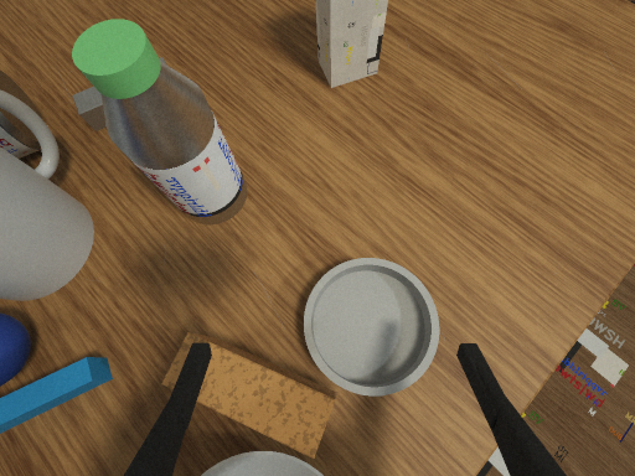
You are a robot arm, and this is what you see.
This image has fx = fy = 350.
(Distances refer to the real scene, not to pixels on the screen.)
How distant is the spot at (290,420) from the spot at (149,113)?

158 mm.

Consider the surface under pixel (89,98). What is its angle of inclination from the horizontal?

0 deg.

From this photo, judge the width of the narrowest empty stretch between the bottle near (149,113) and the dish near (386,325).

82 mm.

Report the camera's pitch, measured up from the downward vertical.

20 deg.

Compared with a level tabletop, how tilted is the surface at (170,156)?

88 deg.

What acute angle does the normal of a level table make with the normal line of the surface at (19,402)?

0 deg.

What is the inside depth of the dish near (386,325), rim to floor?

14 mm.

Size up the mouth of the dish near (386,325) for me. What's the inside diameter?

72 mm.

